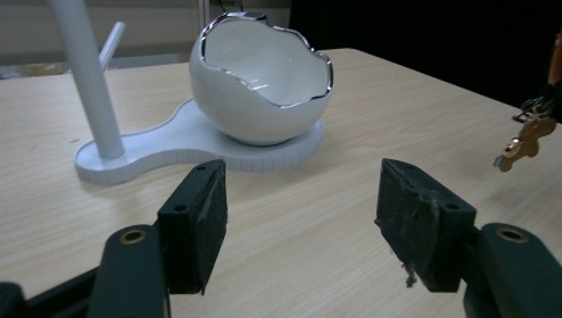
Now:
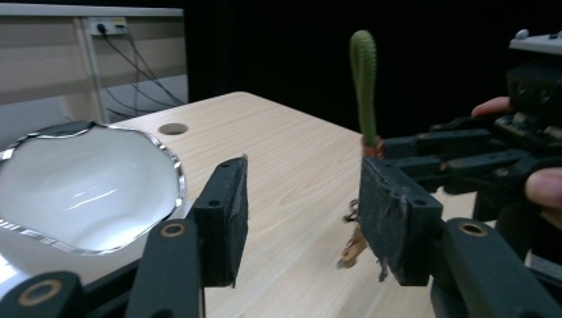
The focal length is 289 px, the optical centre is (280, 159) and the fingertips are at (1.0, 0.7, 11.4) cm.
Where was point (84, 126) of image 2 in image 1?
[260, 15]
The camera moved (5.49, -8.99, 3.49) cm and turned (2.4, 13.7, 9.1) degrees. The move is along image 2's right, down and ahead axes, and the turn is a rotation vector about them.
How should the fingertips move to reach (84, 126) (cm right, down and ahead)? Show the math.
In image 1: (260, 15)
Lens distortion: small
Without the rotation = (260, 15) rotated by (-2.4, -13.7, -9.1) degrees = (166, 33)
Shift in y = 33 - 126 = -93 px
Pixels from centre = 33 - 159 = -126 px
Depth = (focal length * move down - pixels from centre * move ahead) / shift = (289 * (-8.99) - (-126) * 3.49) / (-93) = (-2598.11 - (-439.74)) / (-93) = -2158.37 / (-93) = 23.2 cm
Right of the camera: about -16.0 cm
Down from the camera: about -2.7 cm
From the fingertips = (right, down, depth) - fingertips = (-16.0, -2.7, 23.2) - (1.0, 0.7, 11.4) = (-17.0, -3.4, 11.8) cm
Would the fingertips close on that exact spot? no
